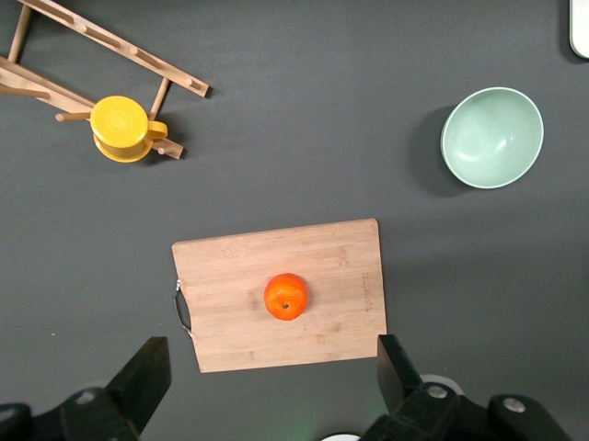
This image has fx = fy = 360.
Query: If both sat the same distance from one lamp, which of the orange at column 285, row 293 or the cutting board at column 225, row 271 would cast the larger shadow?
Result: the cutting board
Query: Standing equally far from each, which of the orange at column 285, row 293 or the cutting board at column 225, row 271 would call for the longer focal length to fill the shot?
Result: the orange
